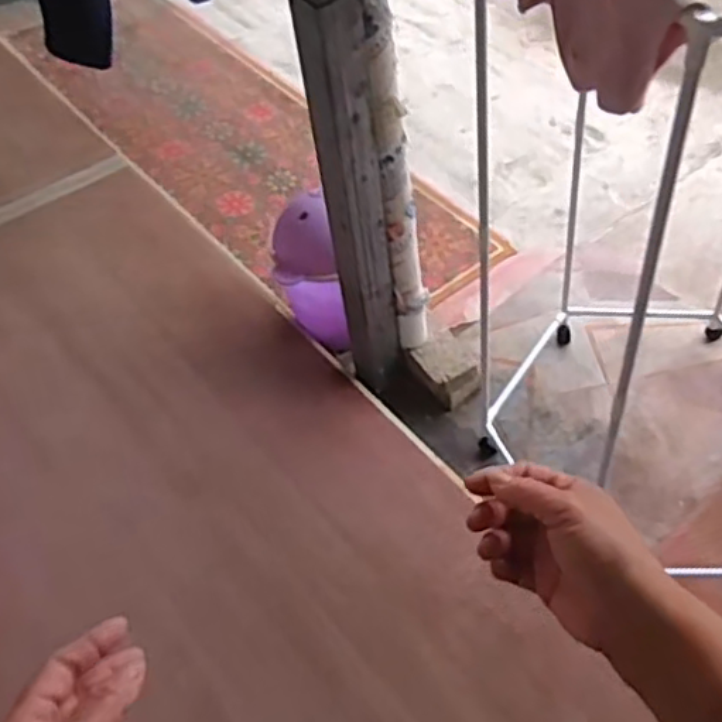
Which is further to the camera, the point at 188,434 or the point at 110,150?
the point at 110,150

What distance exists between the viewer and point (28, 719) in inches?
17.78

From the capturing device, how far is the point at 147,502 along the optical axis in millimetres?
1675

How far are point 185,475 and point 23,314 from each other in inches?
24.80

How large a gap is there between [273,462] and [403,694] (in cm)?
51.7

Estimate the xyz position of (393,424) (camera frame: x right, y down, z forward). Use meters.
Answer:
(0.078, 0.123, 1.695)

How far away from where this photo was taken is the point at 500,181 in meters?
2.23

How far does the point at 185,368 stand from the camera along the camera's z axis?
186.7 cm

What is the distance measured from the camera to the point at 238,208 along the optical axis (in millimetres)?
2271

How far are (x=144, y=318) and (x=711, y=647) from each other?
1.73 m

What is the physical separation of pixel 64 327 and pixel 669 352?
141.9 cm

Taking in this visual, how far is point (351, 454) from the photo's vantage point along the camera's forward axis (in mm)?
1682

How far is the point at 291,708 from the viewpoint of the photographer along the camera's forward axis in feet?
4.76

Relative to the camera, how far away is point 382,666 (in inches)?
57.62

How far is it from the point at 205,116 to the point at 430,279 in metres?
0.99

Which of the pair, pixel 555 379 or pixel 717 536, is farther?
pixel 555 379

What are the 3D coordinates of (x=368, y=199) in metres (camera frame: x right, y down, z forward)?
(0.020, -0.292, 1.436)

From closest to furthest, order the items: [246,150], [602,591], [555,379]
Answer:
1. [602,591]
2. [555,379]
3. [246,150]

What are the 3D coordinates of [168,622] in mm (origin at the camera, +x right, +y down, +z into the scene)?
(-313, 440, 1524)

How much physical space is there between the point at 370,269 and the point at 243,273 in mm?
575

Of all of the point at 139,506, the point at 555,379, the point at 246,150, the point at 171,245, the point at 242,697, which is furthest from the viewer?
the point at 246,150

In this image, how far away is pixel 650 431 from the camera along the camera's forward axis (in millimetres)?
1696

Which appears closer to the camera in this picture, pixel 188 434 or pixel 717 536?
pixel 717 536
